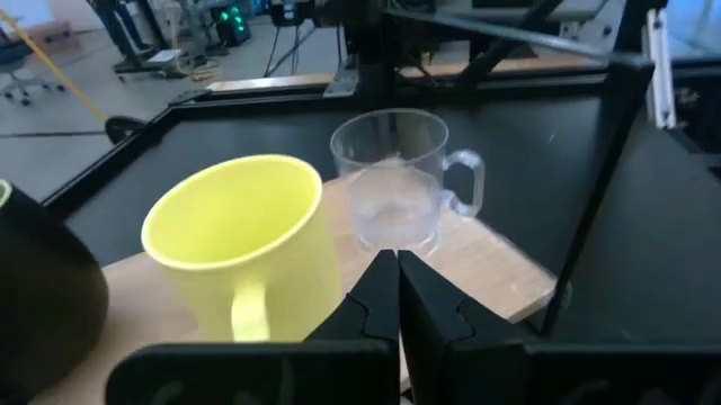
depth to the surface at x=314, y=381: 3.6 cm
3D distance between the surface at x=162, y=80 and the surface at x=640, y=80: 432.9 cm
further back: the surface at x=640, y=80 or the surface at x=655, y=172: the surface at x=655, y=172
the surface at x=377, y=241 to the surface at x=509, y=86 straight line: 42.5 cm
